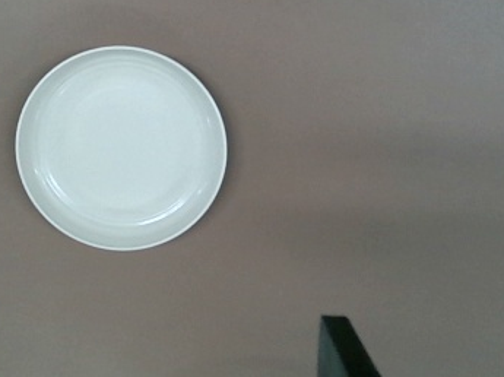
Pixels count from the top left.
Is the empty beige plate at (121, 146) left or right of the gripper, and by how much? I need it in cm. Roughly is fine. left: 6
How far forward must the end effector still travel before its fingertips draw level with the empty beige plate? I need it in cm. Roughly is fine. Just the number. 39
